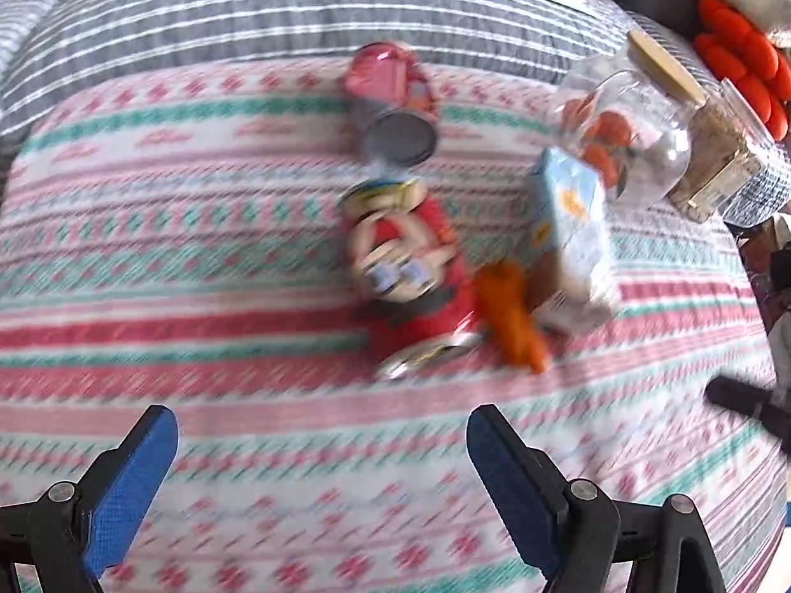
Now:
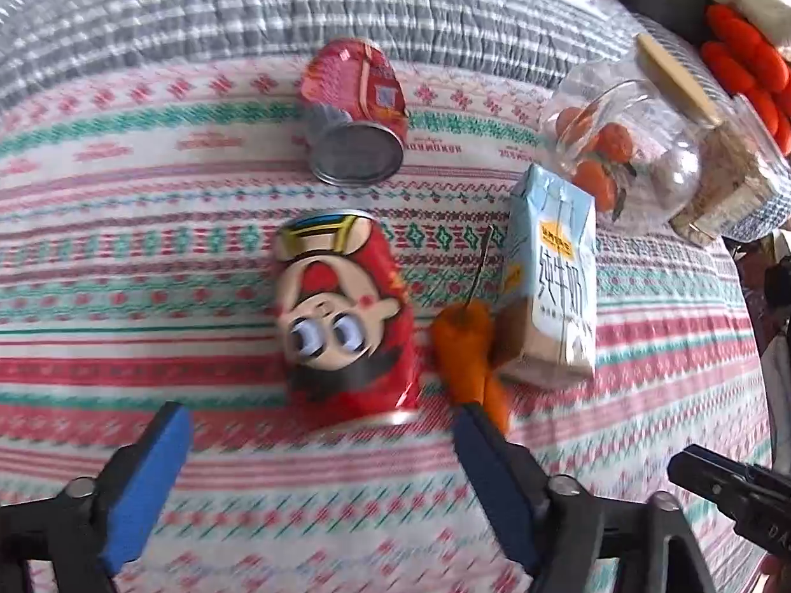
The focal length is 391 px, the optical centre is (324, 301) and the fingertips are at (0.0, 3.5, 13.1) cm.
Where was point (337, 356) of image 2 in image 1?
[406, 291]
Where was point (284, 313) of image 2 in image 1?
[358, 260]
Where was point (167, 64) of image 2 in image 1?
[213, 64]
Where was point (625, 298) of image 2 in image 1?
[633, 261]
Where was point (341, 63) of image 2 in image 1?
[378, 62]
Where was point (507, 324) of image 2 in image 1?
[539, 273]
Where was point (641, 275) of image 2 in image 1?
[646, 243]
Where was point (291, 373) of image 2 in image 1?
[365, 313]
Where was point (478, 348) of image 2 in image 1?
[516, 296]
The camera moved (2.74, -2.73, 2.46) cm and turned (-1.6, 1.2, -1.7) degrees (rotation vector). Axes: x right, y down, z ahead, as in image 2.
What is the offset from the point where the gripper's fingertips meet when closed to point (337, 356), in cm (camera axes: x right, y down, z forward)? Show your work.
Same point in image 1: (406, 291)
Lens distortion: small
With the camera's turn undone = (406, 291) rotated by (1.6, -1.2, 1.7) degrees = (398, 282)
Parallax in y = 282 - 356 = -74 px
Pixels from centre = 282 - 301 = -19 px
Depth = (focal length * move down - pixels from centre * move ahead) / parallax = (391 * (-2.73) - (-19) * 2.46) / (-74) = (-1067.43 - (-46.74)) / (-74) = -1020.69 / (-74) = 13.8 cm
Right of the camera = (x - centre x) * depth / focal length = (337 - 324) * 13.8 / 391 = 0.5 cm
Down from the camera = (y - centre y) * depth / focal length = (356 - 301) * 13.8 / 391 = 1.9 cm
Offset = (right, down, depth) - fingertips = (0.5, 1.9, 13.8) - (0.0, 3.5, 13.1) = (0.5, -1.6, 0.7) cm
Between the fingers? maybe
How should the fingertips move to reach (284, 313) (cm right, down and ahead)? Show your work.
Same point in image 1: (358, 260)
Lens distortion: small
With the camera's turn undone = (358, 260) rotated by (1.6, -1.2, 1.7) degrees = (351, 250)
Parallax in x = 351 - 284 = 67 px
Pixels from centre = 351 - 324 = 27 px
Depth = (focal length * move right - pixels from centre * move ahead) / parallax = (391 * 2.74 - 27 * 2.46) / 67 = (1071.34 - 66.42) / 67 = 1004.92 / 67 = 15.0 cm
Right of the camera = (x - centre x) * depth / focal length = (284 - 324) * 15.0 / 391 = -1.5 cm
Down from the camera = (y - centre y) * depth / focal length = (313 - 301) * 15.0 / 391 = 0.5 cm
Offset = (right, down, depth) - fingertips = (-1.5, 0.5, 15.0) - (0.0, 3.5, 13.1) = (-1.5, -3.0, 1.9) cm
Between the fingers? no
